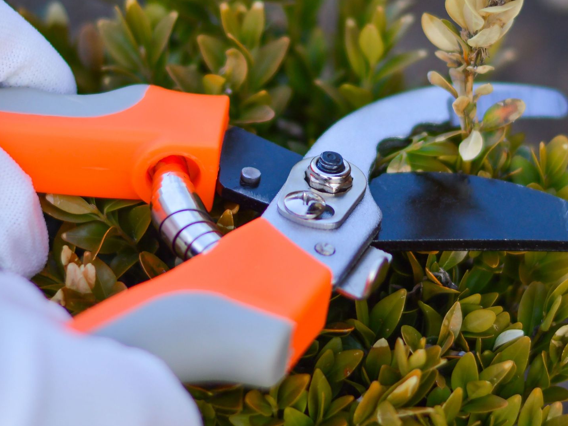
- How wide should I open the fingers to get around the orange handle at <224, 310>? I need it in inches. Round it.
- About 1 inch
- In this picture, how far from the camera is the gray grip on handle at <44, 100>? I need it in inches. Round it.
- About 9 inches
- Would the metal spring at <180, 211> make it through a 0.81 inches-wide passage? (Y/N)
- Y
